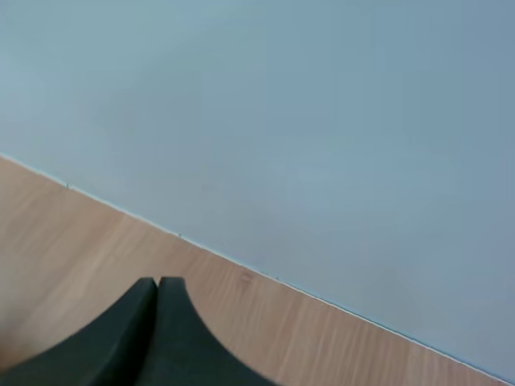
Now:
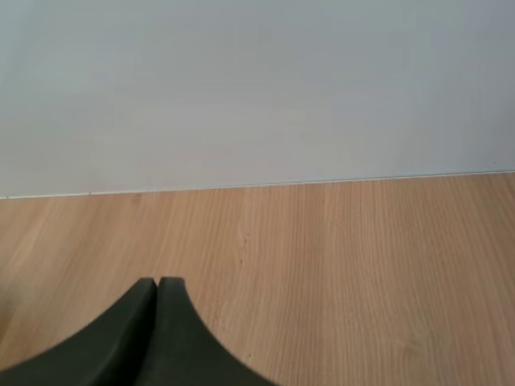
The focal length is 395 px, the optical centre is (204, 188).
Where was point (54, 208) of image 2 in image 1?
[126, 234]
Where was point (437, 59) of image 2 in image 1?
out of view
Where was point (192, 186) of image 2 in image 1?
[331, 300]
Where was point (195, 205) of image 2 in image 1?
[331, 334]
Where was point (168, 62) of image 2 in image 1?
[451, 176]
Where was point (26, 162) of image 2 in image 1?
[115, 168]
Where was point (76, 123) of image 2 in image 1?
[219, 166]
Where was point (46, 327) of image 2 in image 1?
out of view
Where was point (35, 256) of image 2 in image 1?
[87, 307]
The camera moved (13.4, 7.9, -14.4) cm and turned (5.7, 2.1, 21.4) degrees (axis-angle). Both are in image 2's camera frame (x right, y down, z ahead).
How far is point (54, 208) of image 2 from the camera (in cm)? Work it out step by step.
In image 1: (126, 234)
Lens distortion: small
Corrected for the turn = (126, 234) rotated by (-5.7, -2.1, -21.4) degrees = (140, 303)
Disparity in y = 303 - 208 = 95 px
Pixels from centre = 303 - 188 = 115 px
Depth = (focal length × move down - pixels from centre × move ahead) / disparity = (395 × 7.9 - 115 × (-14.4)) / 95 = (3120.5 - (-1656)) / 95 = 4776.5 / 95 = 50.3 cm
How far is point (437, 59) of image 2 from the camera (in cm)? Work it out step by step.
In image 1: out of view, so can't triangulate
Depth by eye ≈ 28.7 cm
